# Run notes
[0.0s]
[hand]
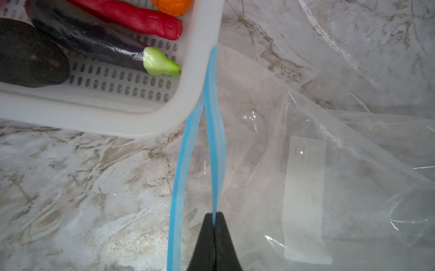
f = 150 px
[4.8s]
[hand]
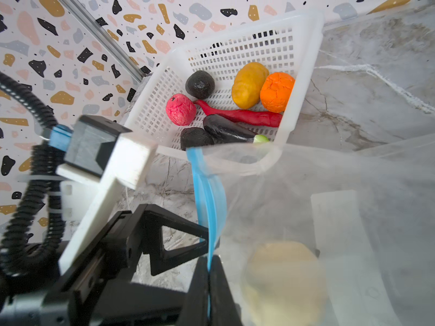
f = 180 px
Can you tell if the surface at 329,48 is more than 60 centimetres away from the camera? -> No.
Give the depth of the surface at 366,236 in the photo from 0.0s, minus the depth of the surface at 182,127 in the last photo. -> -27 centimetres.
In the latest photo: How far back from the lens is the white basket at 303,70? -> 23 centimetres.
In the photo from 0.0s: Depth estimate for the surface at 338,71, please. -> 21 centimetres.
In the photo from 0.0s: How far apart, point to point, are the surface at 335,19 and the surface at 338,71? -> 7 centimetres.
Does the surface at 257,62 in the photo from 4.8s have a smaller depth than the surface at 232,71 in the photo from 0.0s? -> No.
